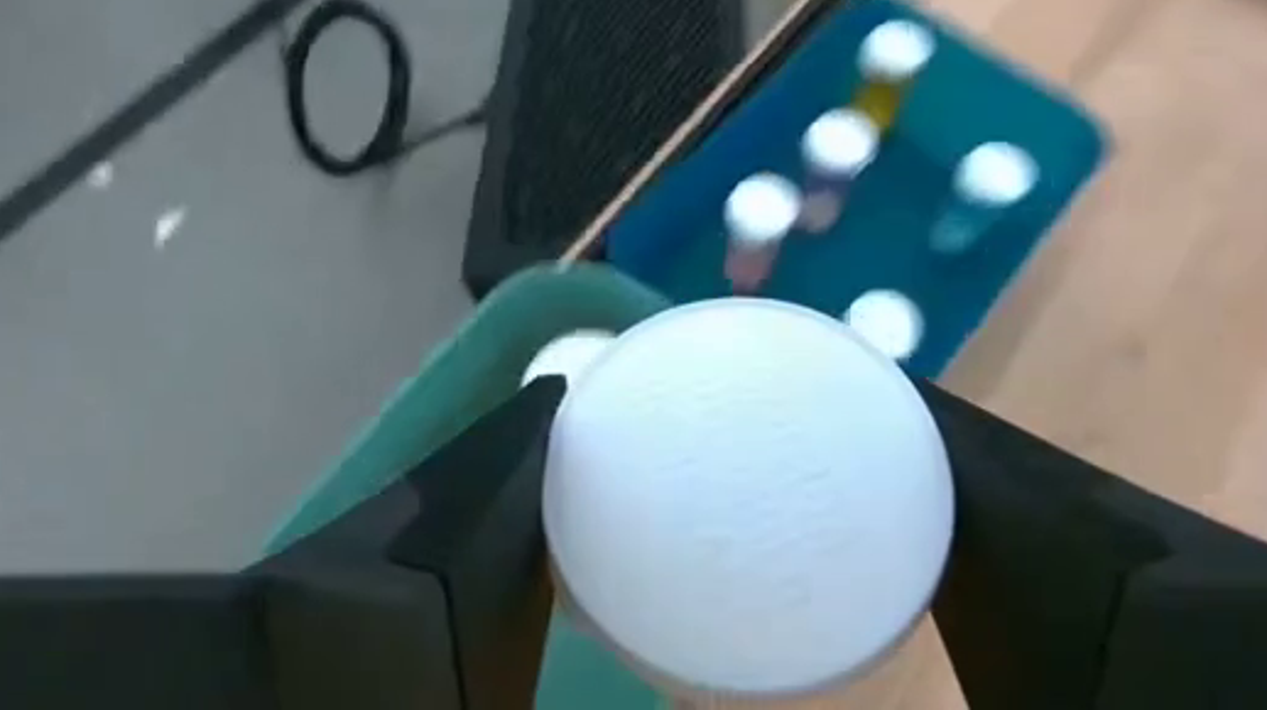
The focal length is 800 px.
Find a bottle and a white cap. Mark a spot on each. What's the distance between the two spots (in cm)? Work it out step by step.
Bottle: at (841, 135), depth ≈ 32.1 cm
White cap: at (765, 197), depth ≈ 30.8 cm
Difference across the image ≈ 4.2 cm
Depth difference = 32.1 − 30.8 = 1.3 cm
Total distance = √(difference across the image² + depth difference²) = √(4.2² + 1.3²) = 4.4 cm
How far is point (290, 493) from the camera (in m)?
1.128
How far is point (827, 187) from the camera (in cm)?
33.6
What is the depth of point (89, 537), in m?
1.100
